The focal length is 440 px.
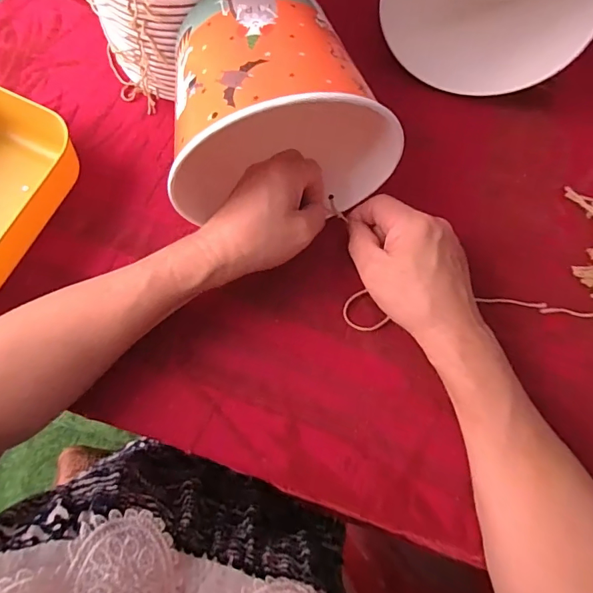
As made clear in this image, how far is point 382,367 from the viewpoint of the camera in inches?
14.57

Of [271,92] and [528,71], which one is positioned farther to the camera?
[528,71]

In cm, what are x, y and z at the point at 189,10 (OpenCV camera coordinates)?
(-8.2, -21.8, 29.7)

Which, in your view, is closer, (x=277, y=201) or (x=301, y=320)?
(x=277, y=201)

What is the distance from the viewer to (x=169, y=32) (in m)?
0.311

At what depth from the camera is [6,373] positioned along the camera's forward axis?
0.881 ft

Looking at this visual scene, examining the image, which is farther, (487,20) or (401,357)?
(487,20)

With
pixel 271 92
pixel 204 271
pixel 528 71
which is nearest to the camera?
pixel 271 92

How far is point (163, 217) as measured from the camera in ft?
1.223

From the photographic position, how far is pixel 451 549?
13.95 inches

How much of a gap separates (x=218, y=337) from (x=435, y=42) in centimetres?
35.0

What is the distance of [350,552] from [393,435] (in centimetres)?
54.7

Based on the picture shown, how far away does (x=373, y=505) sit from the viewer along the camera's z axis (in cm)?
34.6

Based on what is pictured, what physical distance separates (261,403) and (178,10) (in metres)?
0.308

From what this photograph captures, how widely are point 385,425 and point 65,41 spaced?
0.484 metres

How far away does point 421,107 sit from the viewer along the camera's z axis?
419 millimetres

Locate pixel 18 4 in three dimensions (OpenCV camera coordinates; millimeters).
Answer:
(-311, -325, 412)

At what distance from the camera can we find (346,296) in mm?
373

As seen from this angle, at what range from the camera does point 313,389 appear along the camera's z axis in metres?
0.361

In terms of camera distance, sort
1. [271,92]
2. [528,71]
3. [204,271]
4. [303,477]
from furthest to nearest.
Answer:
[528,71], [303,477], [204,271], [271,92]

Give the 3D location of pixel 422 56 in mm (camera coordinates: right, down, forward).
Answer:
(122, -237, 413)

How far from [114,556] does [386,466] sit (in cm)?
19.1

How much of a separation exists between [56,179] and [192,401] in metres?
0.210
